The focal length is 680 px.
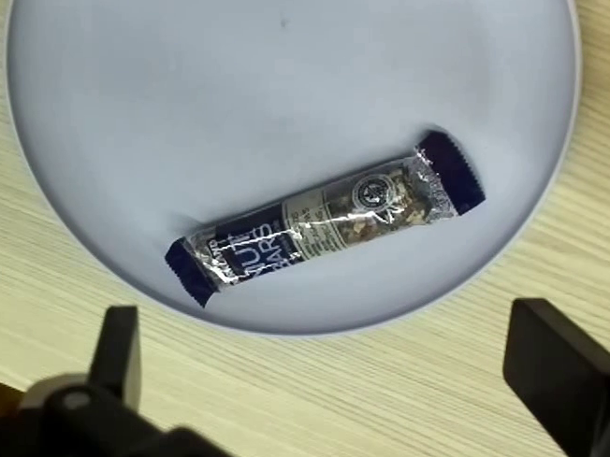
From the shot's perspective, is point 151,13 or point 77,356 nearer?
point 151,13

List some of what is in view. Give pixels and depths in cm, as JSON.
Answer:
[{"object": "wrapped nut bar", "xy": [325, 221], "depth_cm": 34.4}, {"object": "plate", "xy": [235, 73], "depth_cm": 32.7}]

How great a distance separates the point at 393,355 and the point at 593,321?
4.17 inches

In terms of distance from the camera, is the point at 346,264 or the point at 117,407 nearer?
the point at 117,407

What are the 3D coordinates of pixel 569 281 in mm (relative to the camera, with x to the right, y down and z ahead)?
(134, 28, 378)

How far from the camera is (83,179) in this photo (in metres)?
0.363

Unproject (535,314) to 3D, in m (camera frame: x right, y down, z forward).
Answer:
(0.048, 0.018, 0.154)

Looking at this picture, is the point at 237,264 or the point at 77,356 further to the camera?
the point at 77,356

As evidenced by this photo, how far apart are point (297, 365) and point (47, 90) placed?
221mm

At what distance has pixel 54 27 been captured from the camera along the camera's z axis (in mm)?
317

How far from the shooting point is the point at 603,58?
318 millimetres

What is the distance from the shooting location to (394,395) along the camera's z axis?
0.433 m

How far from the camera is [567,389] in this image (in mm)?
141

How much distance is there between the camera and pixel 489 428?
439 mm

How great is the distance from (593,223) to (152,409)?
0.967 ft

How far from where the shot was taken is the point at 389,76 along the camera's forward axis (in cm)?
32.3

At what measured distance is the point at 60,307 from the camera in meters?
0.421

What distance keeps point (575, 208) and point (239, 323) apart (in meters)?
0.184
